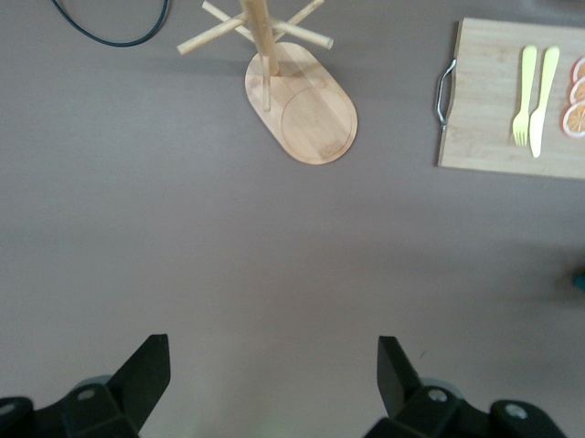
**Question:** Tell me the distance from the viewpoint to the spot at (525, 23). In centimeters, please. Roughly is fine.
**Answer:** 58

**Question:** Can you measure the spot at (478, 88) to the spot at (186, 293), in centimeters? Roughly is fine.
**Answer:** 63

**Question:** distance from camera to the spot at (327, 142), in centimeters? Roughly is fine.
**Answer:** 61

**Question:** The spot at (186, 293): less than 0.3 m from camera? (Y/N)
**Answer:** N

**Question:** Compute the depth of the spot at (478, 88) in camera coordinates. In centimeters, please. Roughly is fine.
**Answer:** 59

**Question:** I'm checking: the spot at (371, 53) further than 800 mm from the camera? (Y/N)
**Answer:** N

